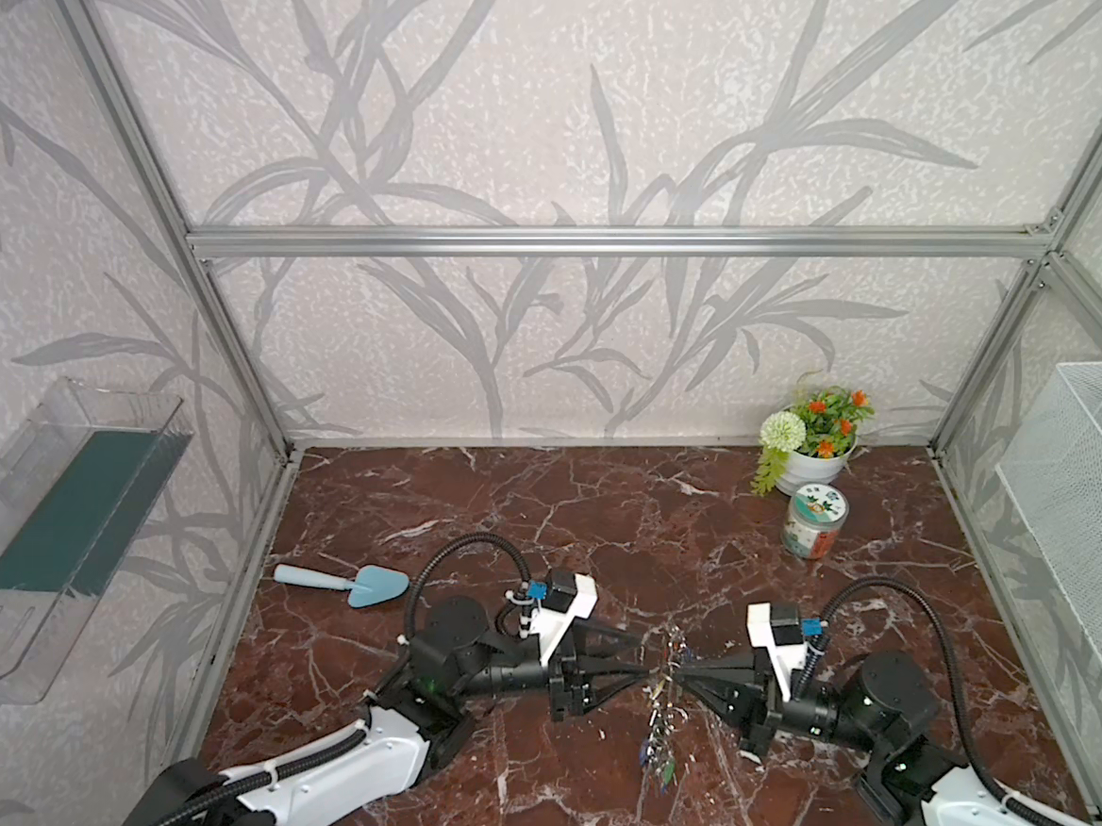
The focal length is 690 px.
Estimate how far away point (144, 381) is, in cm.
91.5
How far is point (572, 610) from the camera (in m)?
0.653
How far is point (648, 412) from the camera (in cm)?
124.1
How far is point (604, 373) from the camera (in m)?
1.182
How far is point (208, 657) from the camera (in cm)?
103.1
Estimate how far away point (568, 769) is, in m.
0.873
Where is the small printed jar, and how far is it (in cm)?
(815, 513), 103.6 cm
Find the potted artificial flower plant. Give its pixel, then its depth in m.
(810, 441), 1.066 m
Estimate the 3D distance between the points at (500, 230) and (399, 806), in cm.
77.2
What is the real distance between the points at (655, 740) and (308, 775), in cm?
36.8
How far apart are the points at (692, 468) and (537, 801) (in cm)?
61.5
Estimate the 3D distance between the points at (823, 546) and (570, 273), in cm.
56.4
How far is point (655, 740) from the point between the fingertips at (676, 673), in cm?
8.9
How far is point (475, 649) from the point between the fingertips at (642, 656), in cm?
18.3
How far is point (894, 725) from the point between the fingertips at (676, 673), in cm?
20.5
